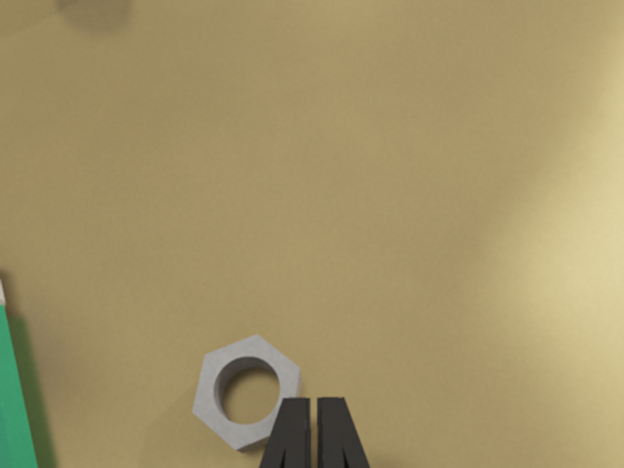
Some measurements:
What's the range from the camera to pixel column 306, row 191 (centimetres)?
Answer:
11.7 cm
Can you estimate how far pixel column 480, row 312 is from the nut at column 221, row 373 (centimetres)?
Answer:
4.8 cm
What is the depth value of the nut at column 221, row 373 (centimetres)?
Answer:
9.5 cm
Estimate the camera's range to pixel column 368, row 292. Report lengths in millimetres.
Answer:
107 mm
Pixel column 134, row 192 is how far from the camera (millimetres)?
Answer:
118 mm
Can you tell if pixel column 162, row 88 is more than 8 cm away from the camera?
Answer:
Yes
